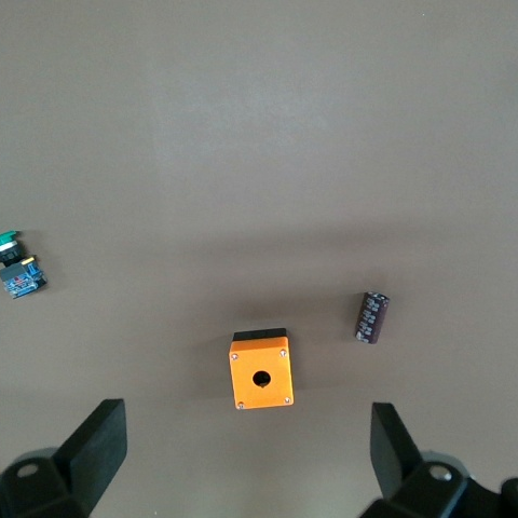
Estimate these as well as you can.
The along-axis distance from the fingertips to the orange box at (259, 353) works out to 33.0 centimetres.
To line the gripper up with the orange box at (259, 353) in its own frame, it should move 1.1 centimetres to the left and 9.0 centimetres down.
